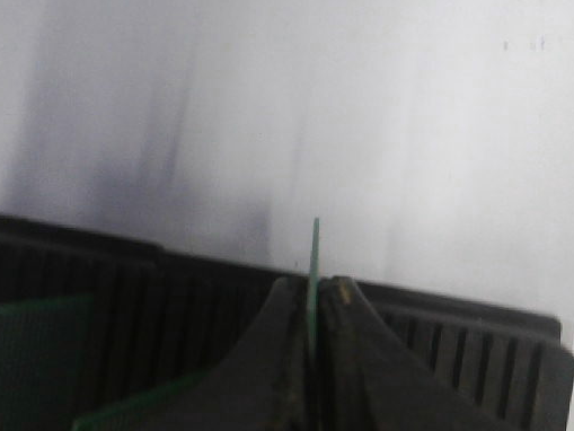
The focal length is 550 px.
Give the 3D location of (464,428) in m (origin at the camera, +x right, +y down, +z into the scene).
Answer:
(0.019, 0.023, 0.062)

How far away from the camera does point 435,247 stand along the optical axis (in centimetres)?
24.1

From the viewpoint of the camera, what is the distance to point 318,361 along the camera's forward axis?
0.108 m

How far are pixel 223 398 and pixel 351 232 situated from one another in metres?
0.177

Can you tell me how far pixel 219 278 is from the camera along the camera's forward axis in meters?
0.220

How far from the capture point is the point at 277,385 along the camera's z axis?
74 millimetres

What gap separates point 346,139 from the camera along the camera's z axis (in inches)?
9.72

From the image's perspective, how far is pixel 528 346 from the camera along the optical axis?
7.90 inches

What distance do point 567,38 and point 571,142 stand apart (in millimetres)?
48

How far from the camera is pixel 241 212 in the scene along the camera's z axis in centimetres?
24.5

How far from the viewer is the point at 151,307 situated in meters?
0.213

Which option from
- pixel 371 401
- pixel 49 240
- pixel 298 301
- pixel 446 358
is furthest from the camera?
pixel 49 240

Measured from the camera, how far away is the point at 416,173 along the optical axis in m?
0.245

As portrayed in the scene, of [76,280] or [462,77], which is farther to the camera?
[462,77]

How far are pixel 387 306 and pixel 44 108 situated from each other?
0.172 metres

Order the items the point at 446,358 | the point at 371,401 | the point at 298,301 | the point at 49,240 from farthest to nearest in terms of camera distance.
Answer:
the point at 49,240 → the point at 446,358 → the point at 298,301 → the point at 371,401

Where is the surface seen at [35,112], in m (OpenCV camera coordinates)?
(-0.111, -0.046, 0.251)

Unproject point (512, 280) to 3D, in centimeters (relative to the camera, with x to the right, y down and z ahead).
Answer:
(9.7, 2.8, 23.8)

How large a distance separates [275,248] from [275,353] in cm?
16.0

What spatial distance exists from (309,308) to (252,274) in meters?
0.124

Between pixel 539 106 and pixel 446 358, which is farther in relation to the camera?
pixel 539 106

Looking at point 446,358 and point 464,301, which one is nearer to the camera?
point 446,358

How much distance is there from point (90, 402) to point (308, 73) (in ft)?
0.525
